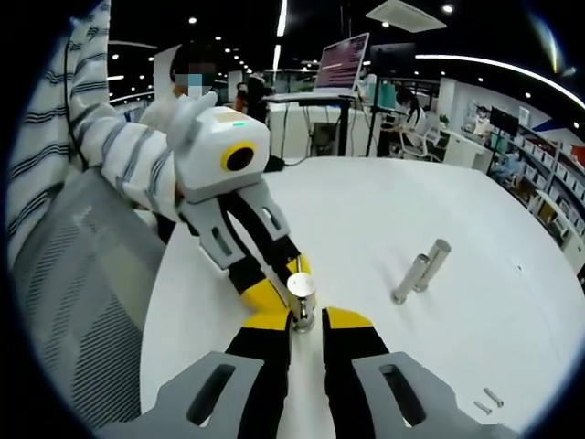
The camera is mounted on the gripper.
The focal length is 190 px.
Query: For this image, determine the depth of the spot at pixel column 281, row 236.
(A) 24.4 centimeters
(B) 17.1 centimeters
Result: (B) 17.1 centimeters
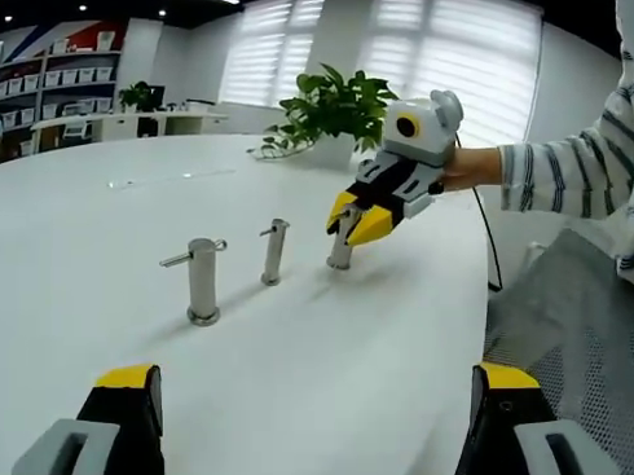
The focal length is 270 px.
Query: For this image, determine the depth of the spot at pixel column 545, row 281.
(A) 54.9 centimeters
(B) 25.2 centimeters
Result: (B) 25.2 centimeters
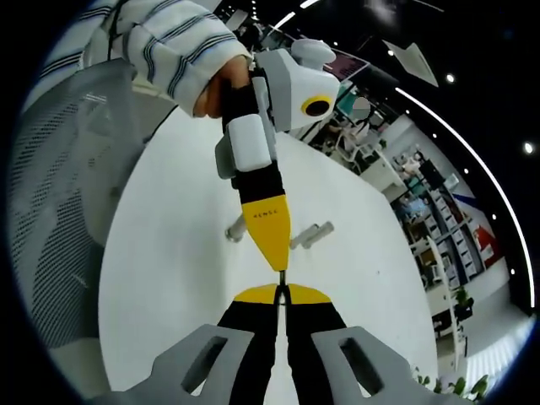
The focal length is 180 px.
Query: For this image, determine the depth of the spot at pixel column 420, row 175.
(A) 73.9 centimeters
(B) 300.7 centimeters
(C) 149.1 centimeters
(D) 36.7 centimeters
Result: (B) 300.7 centimeters
